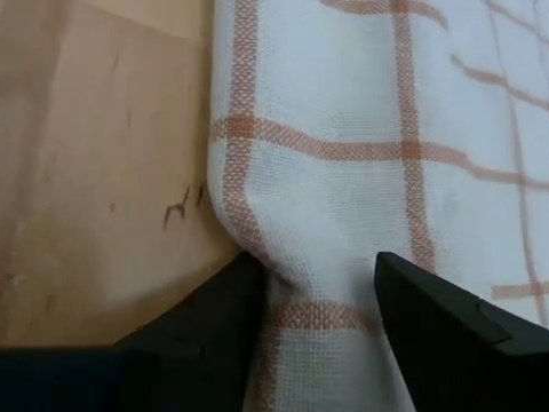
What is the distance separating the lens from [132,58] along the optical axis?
0.092 metres

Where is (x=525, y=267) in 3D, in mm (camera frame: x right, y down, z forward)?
(110, 27, 157)

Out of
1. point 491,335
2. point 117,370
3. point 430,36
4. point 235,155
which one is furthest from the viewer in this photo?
point 430,36

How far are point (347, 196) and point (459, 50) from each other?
0.096 metres

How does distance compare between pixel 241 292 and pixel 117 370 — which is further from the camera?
pixel 241 292

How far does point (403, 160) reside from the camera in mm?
121

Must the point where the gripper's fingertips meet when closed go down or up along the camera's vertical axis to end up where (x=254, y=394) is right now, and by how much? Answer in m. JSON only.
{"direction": "down", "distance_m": 0.027}

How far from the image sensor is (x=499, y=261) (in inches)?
5.82

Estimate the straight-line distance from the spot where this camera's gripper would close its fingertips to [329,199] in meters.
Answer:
0.021

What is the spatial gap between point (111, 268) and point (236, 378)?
0.119 feet

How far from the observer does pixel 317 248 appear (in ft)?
0.328

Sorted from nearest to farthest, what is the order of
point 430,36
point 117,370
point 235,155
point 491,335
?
1. point 117,370
2. point 491,335
3. point 235,155
4. point 430,36

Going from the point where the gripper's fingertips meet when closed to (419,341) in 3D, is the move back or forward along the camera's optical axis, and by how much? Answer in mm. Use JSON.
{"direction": "back", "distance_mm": 31}

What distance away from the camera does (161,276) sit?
0.089m

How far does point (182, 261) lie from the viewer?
92mm

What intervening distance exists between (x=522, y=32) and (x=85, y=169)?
223 mm

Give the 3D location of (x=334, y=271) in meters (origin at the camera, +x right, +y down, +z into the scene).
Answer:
(0.016, 0.018, 0.101)

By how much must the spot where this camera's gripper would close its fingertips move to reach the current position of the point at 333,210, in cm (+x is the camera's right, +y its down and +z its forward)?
(0.3, -1.8, 0.1)

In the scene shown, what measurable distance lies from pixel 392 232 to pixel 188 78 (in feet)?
0.248

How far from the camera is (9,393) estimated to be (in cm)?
3.5

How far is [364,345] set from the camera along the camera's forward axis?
98 millimetres

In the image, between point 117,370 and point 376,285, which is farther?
point 376,285

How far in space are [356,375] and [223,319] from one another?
0.158 feet

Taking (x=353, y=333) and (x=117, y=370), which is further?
(x=353, y=333)

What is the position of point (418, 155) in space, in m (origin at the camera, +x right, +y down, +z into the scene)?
(0.048, -0.017, 0.123)

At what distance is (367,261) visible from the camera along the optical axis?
112mm

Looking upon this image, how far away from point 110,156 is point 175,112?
0.020 metres
